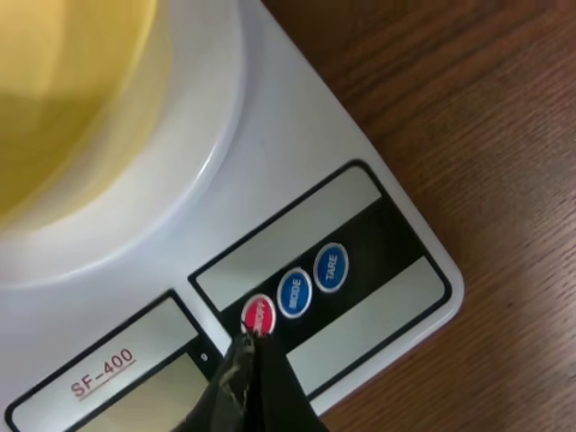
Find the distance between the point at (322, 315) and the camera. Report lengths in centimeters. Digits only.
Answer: 12.7
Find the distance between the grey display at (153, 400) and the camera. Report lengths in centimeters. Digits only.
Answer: 12.3
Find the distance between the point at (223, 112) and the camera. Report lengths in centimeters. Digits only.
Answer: 11.7
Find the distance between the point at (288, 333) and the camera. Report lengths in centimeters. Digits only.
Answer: 12.6
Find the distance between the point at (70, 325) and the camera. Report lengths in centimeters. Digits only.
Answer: 12.1
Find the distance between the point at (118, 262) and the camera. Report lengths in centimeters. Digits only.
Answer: 11.7
